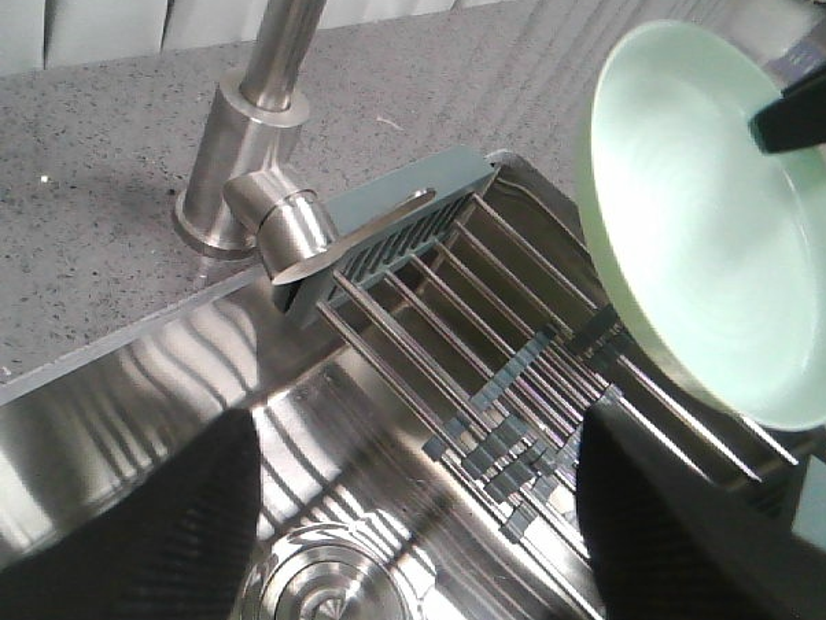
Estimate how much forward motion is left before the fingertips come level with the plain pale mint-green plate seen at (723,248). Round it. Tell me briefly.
23cm or so.
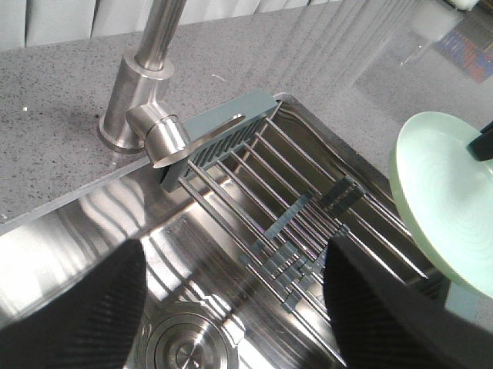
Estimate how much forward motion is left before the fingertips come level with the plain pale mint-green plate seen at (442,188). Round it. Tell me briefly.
26cm or so.
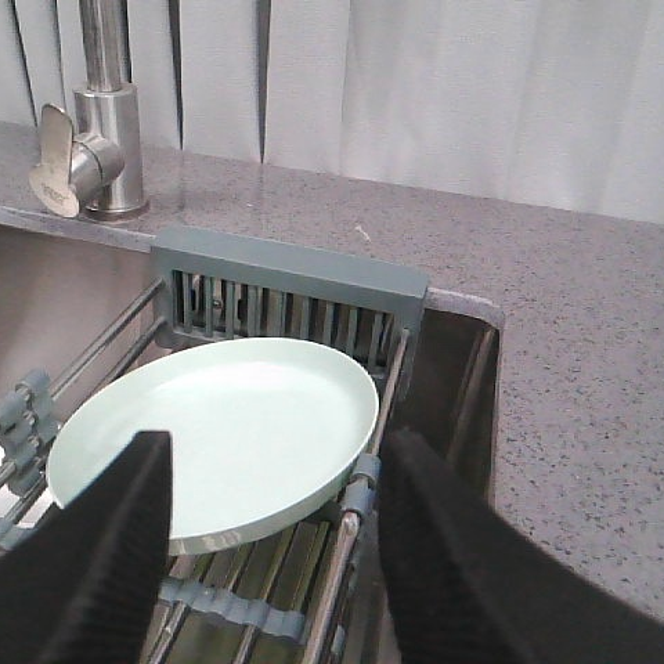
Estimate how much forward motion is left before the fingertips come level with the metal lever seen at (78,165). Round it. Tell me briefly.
36cm or so.
